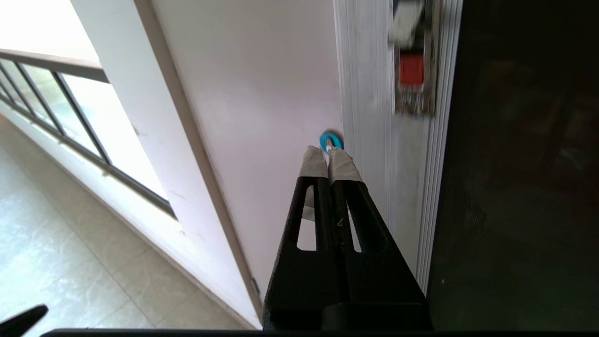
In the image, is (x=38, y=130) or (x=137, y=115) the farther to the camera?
(x=38, y=130)

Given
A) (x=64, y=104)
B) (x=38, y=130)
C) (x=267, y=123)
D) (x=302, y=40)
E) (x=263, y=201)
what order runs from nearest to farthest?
(x=302, y=40) → (x=267, y=123) → (x=263, y=201) → (x=64, y=104) → (x=38, y=130)

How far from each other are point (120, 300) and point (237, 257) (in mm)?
1174

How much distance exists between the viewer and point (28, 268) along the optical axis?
2168 millimetres

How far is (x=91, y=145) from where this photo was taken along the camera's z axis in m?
2.210

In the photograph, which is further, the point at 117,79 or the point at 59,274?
the point at 59,274

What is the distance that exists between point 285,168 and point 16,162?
447.5 cm

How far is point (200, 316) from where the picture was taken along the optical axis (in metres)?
1.598

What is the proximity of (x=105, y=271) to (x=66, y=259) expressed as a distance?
436mm

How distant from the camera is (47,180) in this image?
3191mm

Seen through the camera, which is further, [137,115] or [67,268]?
[67,268]

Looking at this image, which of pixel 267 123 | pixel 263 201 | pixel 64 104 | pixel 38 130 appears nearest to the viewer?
pixel 267 123

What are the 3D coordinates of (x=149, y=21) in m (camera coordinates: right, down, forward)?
(-0.351, -0.344, 0.694)

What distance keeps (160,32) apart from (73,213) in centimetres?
262.5

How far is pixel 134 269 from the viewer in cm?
196.2

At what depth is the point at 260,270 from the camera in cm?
108.1

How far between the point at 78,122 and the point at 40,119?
4.774ft

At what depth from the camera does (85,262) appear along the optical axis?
211.1cm

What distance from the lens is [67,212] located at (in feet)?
8.669

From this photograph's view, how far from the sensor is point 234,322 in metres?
1.536

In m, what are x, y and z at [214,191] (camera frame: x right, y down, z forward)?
(-0.273, 0.068, 0.945)

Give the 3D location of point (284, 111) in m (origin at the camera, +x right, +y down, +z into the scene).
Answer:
(-0.032, -0.112, 0.579)

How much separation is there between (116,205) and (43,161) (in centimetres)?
211.8
